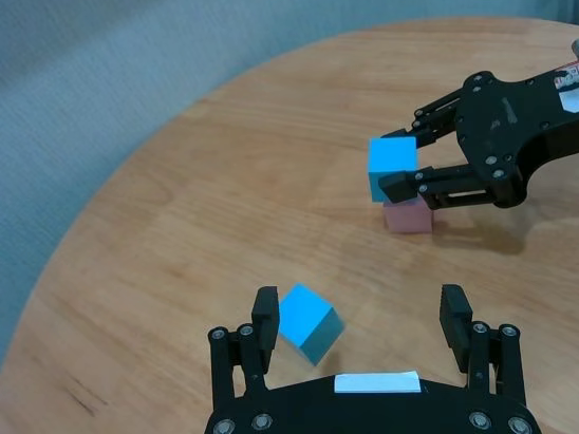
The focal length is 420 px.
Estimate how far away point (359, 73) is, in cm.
45.4
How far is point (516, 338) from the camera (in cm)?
13.9
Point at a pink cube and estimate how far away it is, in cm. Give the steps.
Pixel: (407, 215)
Edges: (384, 214), (432, 214)
Span in pixels = 432 − 384 = 48 px
Physical span ≈ 3.2 cm
Distance from the camera = focal length × physical span ÷ span in pixels = 420 × 3.2 ÷ 48 = 28.0 cm
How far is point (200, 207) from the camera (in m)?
0.38
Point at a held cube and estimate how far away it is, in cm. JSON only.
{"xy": [393, 158], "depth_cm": 25.6}
